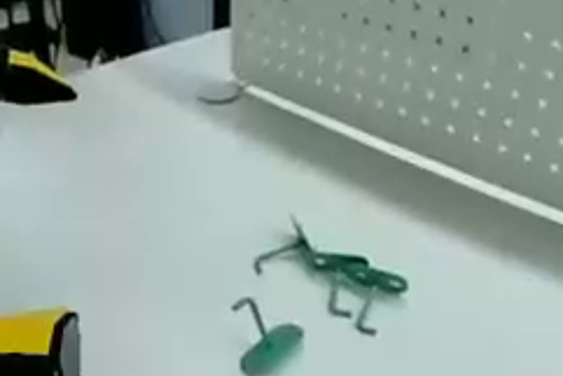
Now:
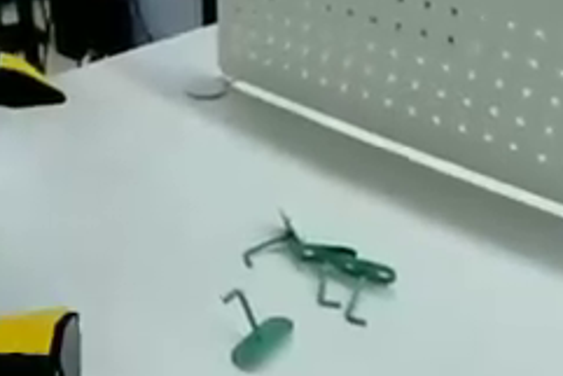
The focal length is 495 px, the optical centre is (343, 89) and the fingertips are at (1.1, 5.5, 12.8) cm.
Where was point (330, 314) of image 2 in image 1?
[341, 323]
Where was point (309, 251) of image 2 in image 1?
[321, 259]
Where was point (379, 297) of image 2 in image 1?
[391, 307]
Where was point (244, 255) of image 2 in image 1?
[254, 262]
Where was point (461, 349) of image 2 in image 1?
[472, 360]
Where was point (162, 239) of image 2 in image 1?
[172, 244]
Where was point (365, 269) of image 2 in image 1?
[377, 278]
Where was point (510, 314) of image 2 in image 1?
[521, 325]
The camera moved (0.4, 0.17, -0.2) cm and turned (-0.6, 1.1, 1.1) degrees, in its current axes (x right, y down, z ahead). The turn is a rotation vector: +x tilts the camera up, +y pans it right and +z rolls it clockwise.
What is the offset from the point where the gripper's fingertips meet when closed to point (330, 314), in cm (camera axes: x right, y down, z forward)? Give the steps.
In image 1: (341, 323)
Lens distortion: too large to triangulate
Depth ≈ 29.4 cm
Right of the camera ≈ -0.8 cm
Down from the camera ≈ 14.5 cm
From the fingertips = (right, down, depth) - fingertips = (-0.8, 14.5, 29.4) - (1.1, 5.5, 12.8) = (-1.9, 9.0, 16.6) cm
Between the fingers? no
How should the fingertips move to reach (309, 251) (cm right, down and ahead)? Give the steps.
In image 1: (321, 259)
Lens distortion: small
Corrected for the turn = (321, 259) rotated by (0.6, -1.1, -1.1) degrees = (315, 254)
Disparity in x = 315 - 309 = 6 px, too small to triangulate
Depth ≈ 33.3 cm
Right of the camera ≈ -2.4 cm
Down from the camera ≈ 11.3 cm
From the fingertips = (right, down, depth) - fingertips = (-2.4, 11.3, 33.3) - (1.1, 5.5, 12.8) = (-3.5, 5.8, 20.5) cm
Between the fingers? no
